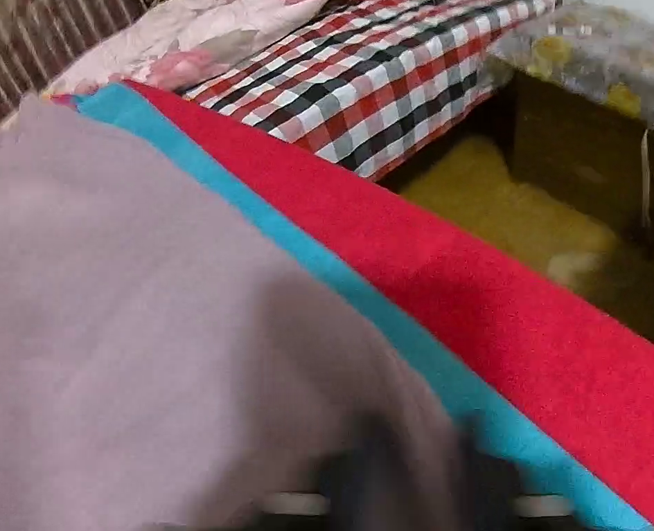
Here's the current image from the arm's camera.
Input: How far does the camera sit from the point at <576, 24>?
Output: around 73.7 cm
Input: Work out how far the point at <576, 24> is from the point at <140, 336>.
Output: around 102.3 cm
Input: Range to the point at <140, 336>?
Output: around 17.3 cm
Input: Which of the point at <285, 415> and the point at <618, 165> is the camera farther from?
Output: the point at <618, 165>
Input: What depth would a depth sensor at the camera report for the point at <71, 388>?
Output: around 16.3 cm
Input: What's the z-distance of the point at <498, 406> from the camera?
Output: around 12.3 cm
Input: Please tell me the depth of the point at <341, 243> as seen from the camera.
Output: around 18.7 cm
